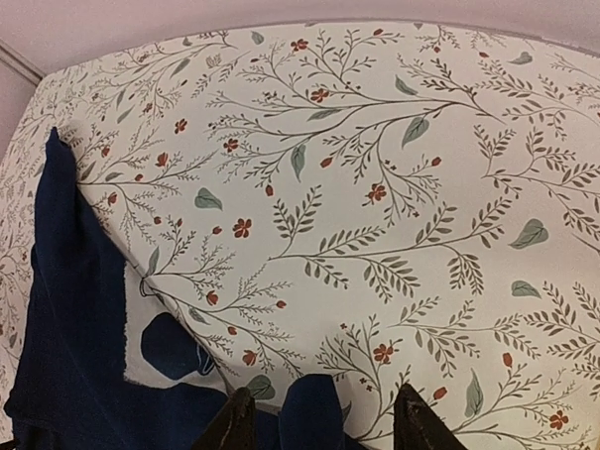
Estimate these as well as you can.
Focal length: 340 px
Q1. Determine the lateral and vertical displacement of the end effector required to align it with the navy cloth located at (77, 415) in the gripper frame. Answer in cm. Answer in a sentence.
A1. Relative to where the gripper currently aims, the navy cloth located at (77, 415) lies 25.5 cm left and 20.0 cm down.

Q2. How far away along the pointing direction is the navy cloth located at (77, 415) from the gripper fingertips in cm? Answer in a sentence.
A2. In the pointing direction, the distance still to close between the jaws and the navy cloth located at (77, 415) is 8.5 cm.

